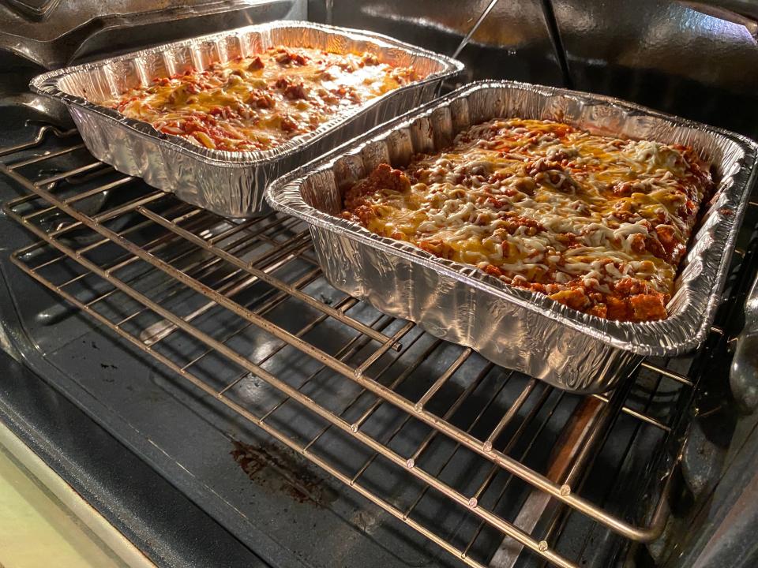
the baked lasagna seen at (547, 213) max extent (cm): 25
